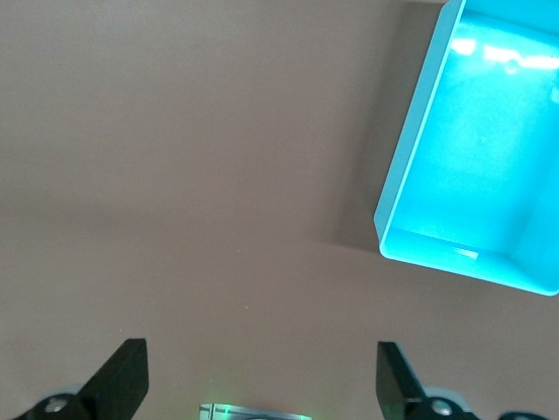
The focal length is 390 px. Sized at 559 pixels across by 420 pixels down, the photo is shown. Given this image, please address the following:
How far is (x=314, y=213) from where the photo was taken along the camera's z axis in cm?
56.7

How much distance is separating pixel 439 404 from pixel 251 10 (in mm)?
501

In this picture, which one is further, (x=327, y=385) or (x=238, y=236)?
(x=327, y=385)

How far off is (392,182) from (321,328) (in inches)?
10.54

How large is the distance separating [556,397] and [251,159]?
2.124 ft

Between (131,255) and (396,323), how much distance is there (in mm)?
424

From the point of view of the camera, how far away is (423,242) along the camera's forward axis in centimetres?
54.8

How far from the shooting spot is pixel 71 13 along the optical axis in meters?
0.503

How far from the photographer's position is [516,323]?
1.991 ft

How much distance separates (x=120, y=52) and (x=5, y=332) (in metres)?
0.488

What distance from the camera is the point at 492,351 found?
24.56 inches

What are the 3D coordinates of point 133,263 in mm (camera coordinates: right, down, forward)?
(-221, 82, 601)

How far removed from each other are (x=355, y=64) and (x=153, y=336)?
0.515 metres

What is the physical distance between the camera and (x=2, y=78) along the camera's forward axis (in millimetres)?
529

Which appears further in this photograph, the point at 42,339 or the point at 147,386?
the point at 42,339

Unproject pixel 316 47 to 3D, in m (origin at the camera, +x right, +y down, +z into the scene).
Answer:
(0.048, -0.211, 0.502)

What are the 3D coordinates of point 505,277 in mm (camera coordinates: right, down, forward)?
(289, 87, 488)

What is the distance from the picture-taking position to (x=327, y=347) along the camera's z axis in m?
0.632

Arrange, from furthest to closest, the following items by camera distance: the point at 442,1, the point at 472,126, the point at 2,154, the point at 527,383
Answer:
1. the point at 527,383
2. the point at 2,154
3. the point at 472,126
4. the point at 442,1

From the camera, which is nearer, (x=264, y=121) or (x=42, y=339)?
(x=264, y=121)

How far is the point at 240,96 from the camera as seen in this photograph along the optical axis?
524mm

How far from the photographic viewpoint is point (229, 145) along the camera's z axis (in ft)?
1.783

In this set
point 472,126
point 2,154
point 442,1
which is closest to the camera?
point 442,1
